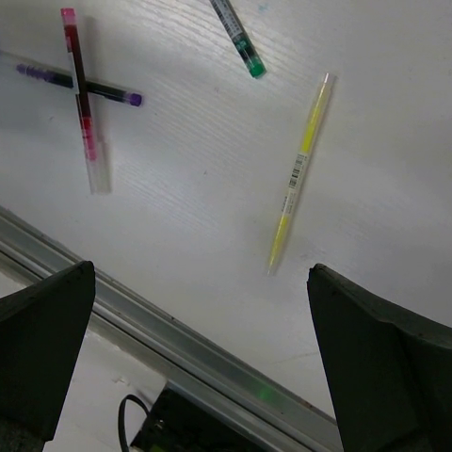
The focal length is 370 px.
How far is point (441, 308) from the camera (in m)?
0.265
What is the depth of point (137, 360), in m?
0.364
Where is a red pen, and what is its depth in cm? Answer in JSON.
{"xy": [96, 160], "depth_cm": 31.2}
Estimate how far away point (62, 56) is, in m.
0.295
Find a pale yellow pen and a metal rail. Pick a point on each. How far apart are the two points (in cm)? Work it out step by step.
Pale yellow pen: at (317, 110), depth: about 24.8 cm
Metal rail: at (221, 383), depth: about 35.1 cm
Difference in the image plane: about 23.7 cm
Depth difference = 35.1 - 24.8 = 10.3 cm
Total distance = sqrt(difference in the image plane^2 + depth difference^2) = sqrt(23.7^2 + 10.3^2) = 25.8 cm
